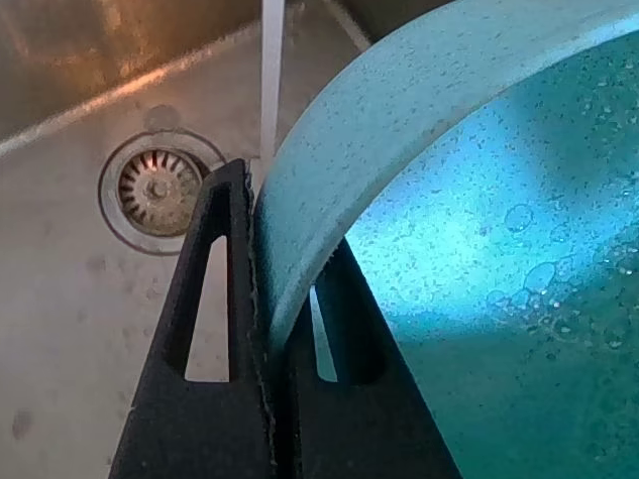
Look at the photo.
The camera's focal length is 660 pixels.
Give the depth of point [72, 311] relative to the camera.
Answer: 50 cm
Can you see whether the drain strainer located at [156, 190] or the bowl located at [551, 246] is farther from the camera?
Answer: the drain strainer
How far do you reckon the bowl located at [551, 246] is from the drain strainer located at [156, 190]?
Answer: 43 cm
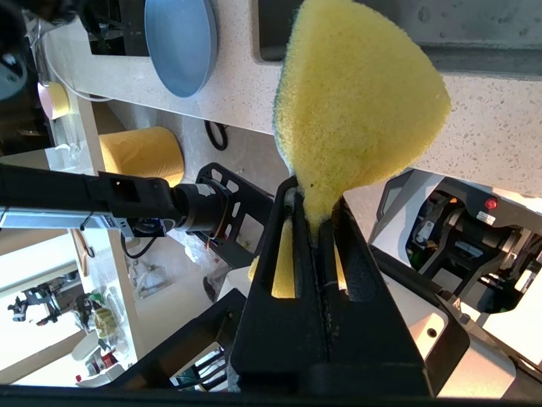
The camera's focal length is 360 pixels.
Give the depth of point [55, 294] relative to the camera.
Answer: 419 cm
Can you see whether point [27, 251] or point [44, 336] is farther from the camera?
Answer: point [44, 336]
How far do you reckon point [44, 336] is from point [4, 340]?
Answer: 41 cm
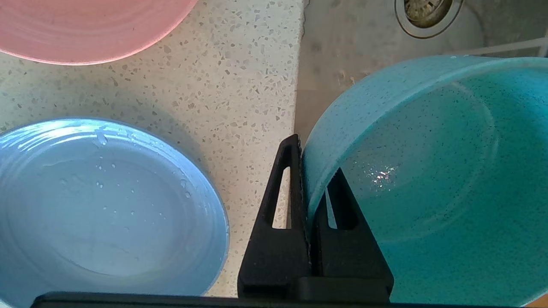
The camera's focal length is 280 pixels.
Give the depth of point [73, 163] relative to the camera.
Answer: 22 cm
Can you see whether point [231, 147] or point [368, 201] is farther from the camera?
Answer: point [231, 147]
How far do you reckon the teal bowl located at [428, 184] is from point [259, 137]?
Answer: 14 cm
